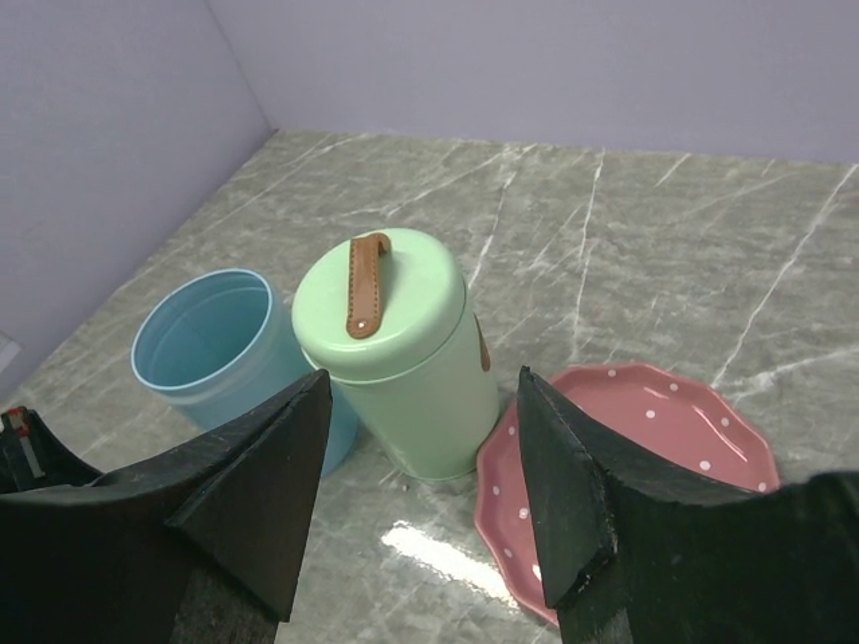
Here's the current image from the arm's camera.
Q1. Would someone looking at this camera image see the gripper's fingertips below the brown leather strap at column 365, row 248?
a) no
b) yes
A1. b) yes

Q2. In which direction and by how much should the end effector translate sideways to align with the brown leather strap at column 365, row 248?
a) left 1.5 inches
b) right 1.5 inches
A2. a) left 1.5 inches

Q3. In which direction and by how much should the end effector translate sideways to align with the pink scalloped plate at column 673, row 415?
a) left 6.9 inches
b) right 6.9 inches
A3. b) right 6.9 inches

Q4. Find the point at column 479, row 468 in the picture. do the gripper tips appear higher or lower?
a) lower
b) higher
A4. b) higher

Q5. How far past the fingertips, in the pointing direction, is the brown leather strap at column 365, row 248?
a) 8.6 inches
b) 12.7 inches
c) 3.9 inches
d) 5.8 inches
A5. d) 5.8 inches

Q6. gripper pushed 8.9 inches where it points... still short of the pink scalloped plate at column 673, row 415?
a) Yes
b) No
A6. b) No

